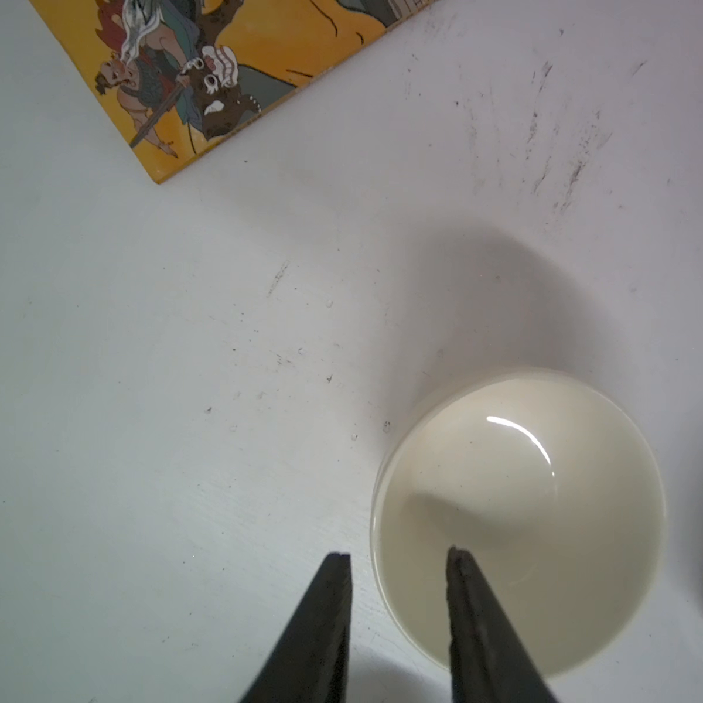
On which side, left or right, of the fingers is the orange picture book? left
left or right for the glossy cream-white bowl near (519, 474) right
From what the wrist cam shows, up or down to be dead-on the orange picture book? up
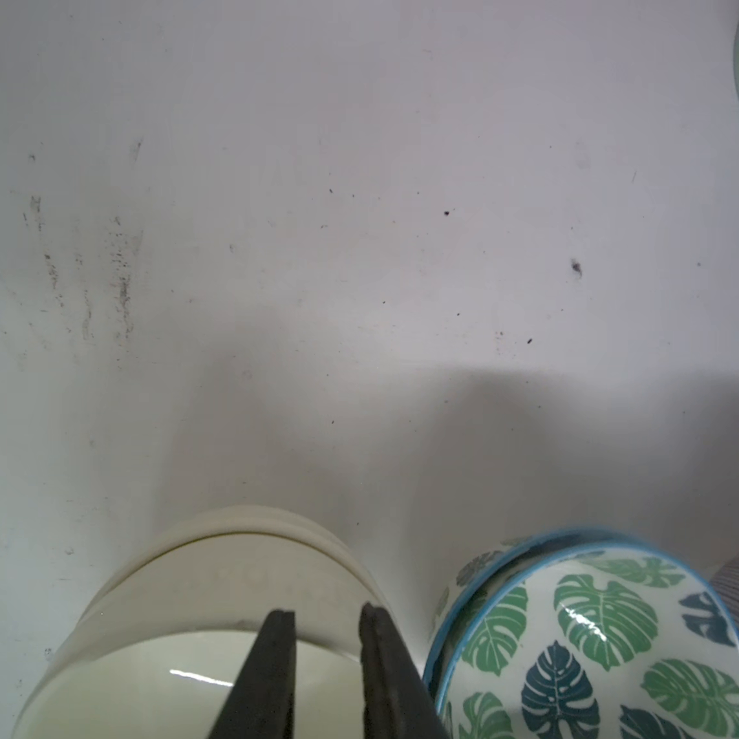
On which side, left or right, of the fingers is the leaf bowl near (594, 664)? right
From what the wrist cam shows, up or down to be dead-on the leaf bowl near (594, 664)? down
